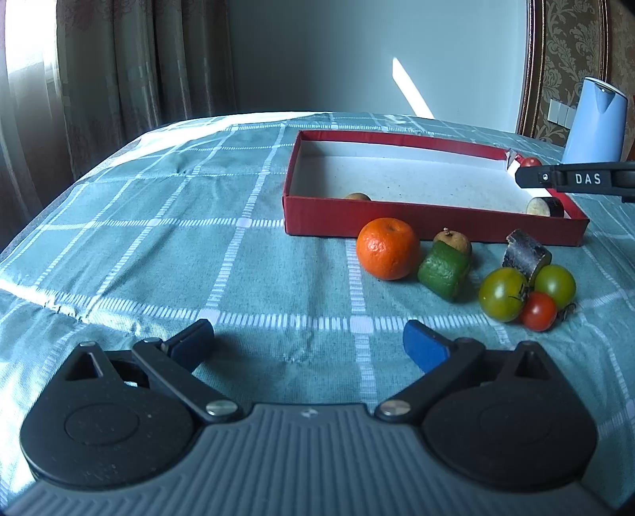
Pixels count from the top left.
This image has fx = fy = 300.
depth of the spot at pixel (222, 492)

0.036 meters

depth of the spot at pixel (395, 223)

0.192 meters

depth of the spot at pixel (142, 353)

0.081 meters

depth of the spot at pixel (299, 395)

0.128 meters

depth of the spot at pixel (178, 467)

0.039 meters

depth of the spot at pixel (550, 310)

0.140 meters

